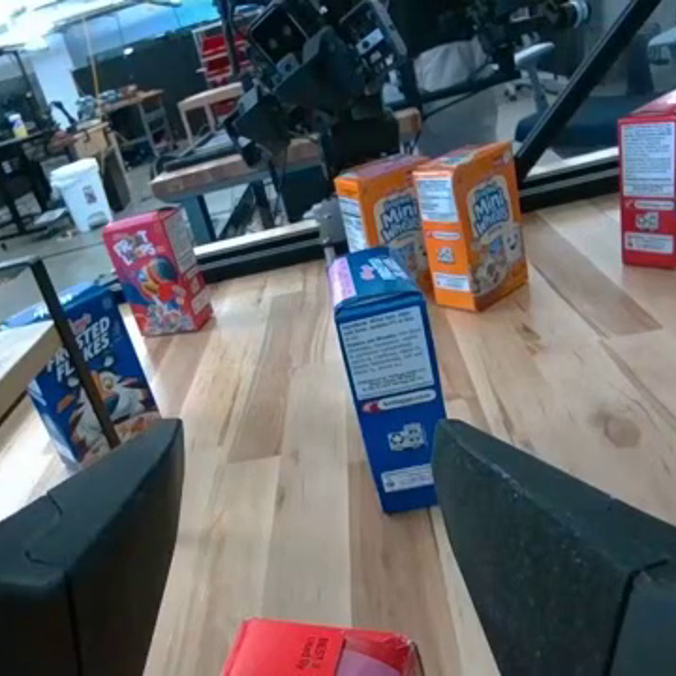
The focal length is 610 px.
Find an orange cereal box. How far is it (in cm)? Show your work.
Position in the image: (468, 194)
Edge pixels: (460, 149), (485, 307)
Size in pixels = sqrt((485 - 460)^2 + (307 - 149)^2) = 160 px
Real size: about 12.9 cm
Depth = focal length * real size / size in pixels = 610 * 12.9 / 160 = 49.2 cm
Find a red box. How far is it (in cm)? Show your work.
Position in the image: (673, 134)
Edge pixels: (672, 92), (672, 267)
Size in pixels = 267 - 92 = 175 px
Real size: about 13.3 cm
Depth = focal length * real size / size in pixels = 610 * 13.3 / 175 = 46.4 cm
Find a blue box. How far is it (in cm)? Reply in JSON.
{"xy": [380, 312], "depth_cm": 27.5}
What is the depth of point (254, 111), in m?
0.521
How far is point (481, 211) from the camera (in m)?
0.481
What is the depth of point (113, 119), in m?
4.502
